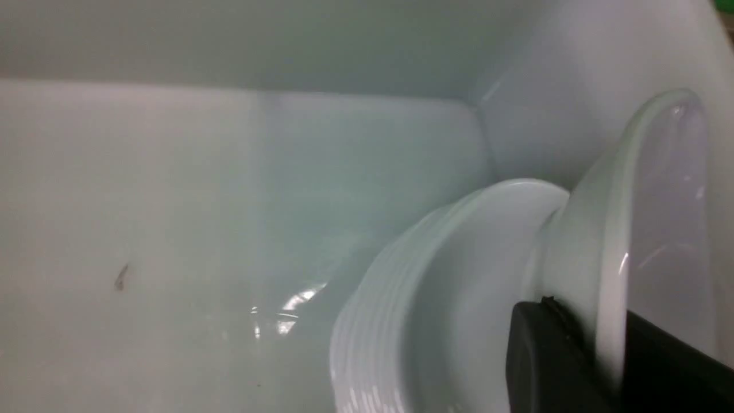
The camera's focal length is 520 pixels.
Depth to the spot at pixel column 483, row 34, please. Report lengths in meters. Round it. About 0.31 m.
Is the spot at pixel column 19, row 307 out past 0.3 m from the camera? No.
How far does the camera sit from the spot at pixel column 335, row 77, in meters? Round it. About 0.32 m.
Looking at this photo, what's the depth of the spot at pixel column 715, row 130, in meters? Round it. About 0.22 m.
